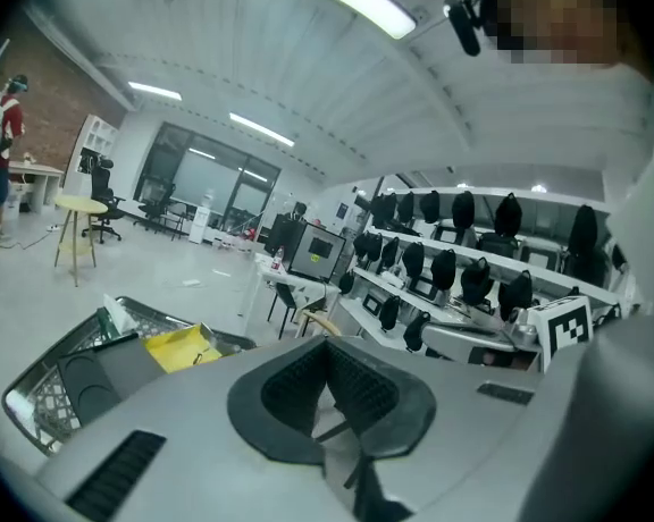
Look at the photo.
The distance from the camera to the spot at [355, 217] comes out to 18.4 feet.
When the spot at [184, 260] and the spot at [235, 263] are compared by camera distance, the farther is the spot at [235, 263].
The distance from the camera to the spot at [383, 285] comes out to 4.5 feet.
The depth of the spot at [220, 143] is 11.3 feet.
The spot at [355, 217] and the spot at [206, 291] sit about 15.9 feet from each other.
The camera is separated from the spot at [407, 322] by 5.4 feet.
From the look of it, the spot at [206, 291] is 6.3 feet from the camera.
The direct distance between the spot at [407, 322] and the spot at [235, 263] works out to 10.6 feet.
